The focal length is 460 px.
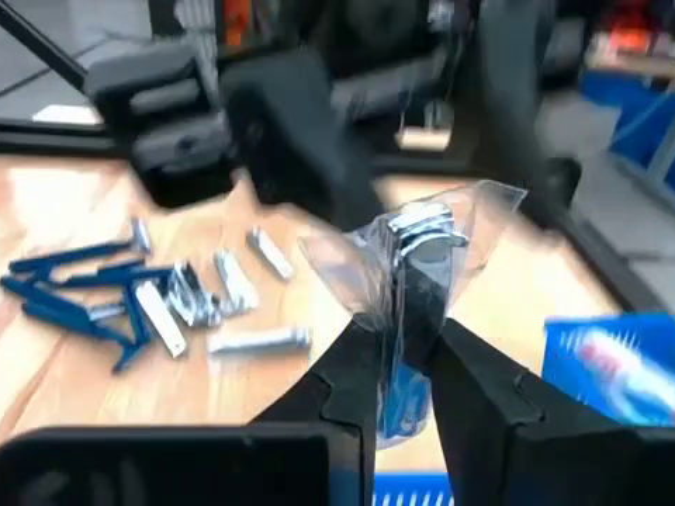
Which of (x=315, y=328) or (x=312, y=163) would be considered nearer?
(x=312, y=163)

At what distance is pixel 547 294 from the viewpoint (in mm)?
445

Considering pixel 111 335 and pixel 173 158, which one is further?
pixel 111 335

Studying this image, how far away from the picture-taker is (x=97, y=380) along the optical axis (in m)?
0.326

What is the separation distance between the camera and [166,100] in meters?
0.146

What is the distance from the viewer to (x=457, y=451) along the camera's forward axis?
0.078 metres

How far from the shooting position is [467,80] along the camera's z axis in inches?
5.95

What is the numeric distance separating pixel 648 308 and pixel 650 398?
164mm

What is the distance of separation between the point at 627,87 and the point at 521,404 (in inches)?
152.02

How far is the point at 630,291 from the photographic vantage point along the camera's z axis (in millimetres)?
429

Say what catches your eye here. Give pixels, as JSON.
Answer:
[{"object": "clear-wrapped silvery packet", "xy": [412, 260]}]

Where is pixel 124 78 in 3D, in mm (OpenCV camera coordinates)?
(-61, -51, 134)

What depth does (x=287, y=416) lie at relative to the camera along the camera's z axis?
0.199 feet

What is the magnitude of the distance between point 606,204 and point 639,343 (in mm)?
2578

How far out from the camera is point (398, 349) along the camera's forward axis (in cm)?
9.7

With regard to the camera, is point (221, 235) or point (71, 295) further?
point (221, 235)

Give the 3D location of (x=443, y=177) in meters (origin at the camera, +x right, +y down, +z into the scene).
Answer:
(0.150, -0.106, 0.637)

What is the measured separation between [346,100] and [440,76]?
0.120ft
